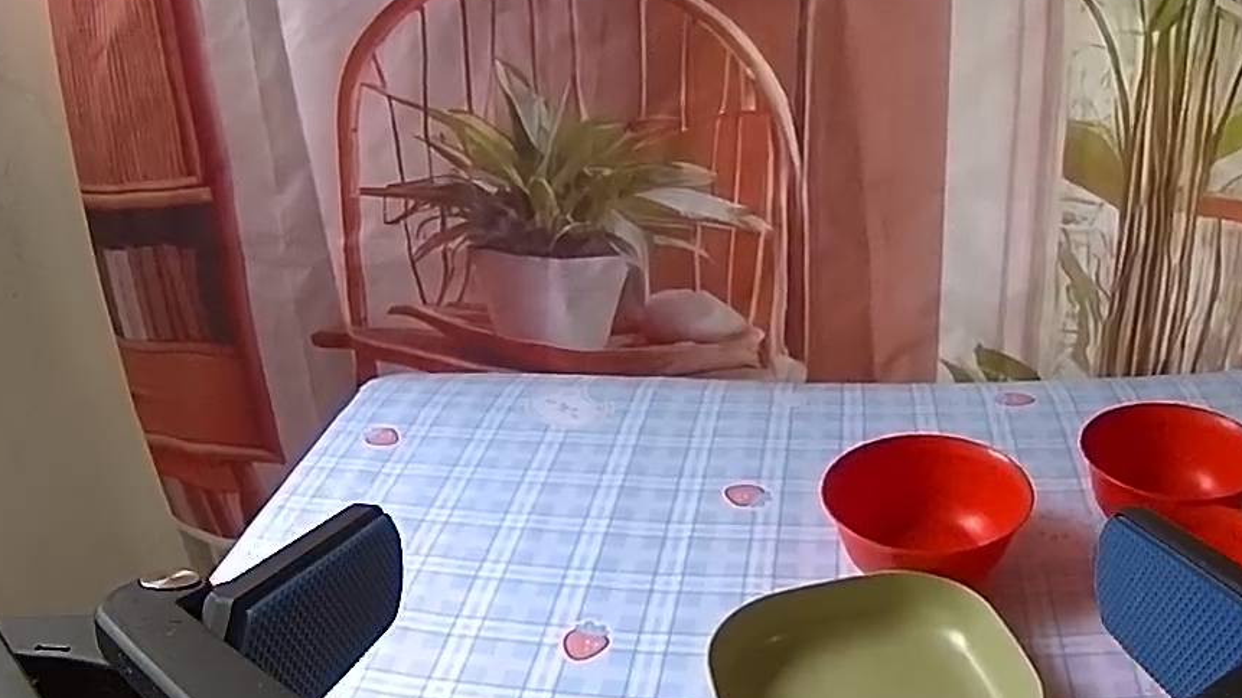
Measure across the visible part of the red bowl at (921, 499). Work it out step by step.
Physical size ≈ 11.8 cm
Edge pixels: (820, 491), (1026, 519)
Apparent size = sqrt((1026 - 820)^2 + (519 - 491)^2) = 208 px
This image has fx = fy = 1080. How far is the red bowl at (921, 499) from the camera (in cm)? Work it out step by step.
Distance = focal length * physical size / apparent size = 1080 * 11.8 / 208 = 61.3 cm
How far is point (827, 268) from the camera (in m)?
0.896
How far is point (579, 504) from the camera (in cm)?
67.1
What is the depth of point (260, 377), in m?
1.025
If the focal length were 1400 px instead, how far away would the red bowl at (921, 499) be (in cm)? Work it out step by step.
Distance = focal length * physical size / apparent size = 1400 * 11.8 / 208 = 79.4 cm
